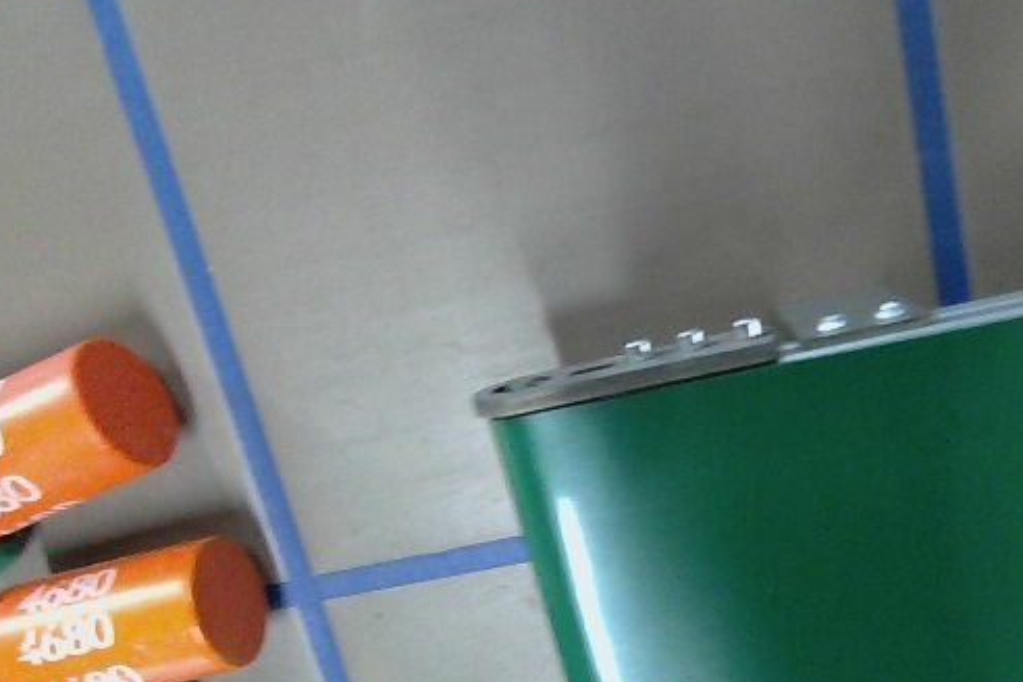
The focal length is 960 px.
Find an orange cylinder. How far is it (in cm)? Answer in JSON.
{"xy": [84, 421], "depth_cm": 29.0}
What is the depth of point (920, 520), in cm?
25.1
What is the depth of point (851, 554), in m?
0.26
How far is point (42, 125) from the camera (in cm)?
30.9
